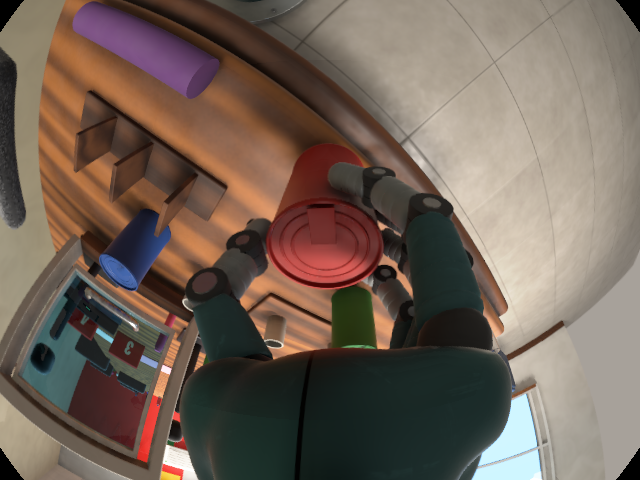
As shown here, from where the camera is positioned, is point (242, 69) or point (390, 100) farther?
point (390, 100)

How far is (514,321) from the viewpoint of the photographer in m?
1.98

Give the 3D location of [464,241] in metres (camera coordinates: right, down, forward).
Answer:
(0.253, 0.003, 0.348)

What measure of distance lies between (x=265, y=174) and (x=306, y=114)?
7.7 cm

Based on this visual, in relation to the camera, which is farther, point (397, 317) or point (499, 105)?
point (499, 105)

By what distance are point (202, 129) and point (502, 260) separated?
6.199ft

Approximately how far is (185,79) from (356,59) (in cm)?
83.8

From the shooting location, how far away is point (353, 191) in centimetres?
11.0

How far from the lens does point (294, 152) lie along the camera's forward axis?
0.722 ft

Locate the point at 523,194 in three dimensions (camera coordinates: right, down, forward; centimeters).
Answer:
(123.5, -27.6, 98.9)

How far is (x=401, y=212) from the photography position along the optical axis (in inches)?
3.29

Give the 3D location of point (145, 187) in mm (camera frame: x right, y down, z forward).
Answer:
(-238, -72, 244)

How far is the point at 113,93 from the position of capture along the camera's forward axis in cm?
15.7

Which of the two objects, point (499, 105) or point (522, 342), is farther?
point (522, 342)

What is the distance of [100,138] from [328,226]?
285mm

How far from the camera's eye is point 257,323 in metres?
0.41

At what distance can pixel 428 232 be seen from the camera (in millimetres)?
65

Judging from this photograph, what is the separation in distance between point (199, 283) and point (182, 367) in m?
0.32

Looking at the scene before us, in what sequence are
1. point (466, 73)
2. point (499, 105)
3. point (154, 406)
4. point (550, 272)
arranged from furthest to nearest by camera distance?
point (154, 406), point (550, 272), point (499, 105), point (466, 73)

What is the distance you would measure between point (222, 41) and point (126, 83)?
12.4 cm

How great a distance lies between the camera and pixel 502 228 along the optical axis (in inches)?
45.56

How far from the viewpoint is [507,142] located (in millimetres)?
821

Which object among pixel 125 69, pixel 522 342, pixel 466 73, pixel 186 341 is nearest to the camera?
pixel 125 69
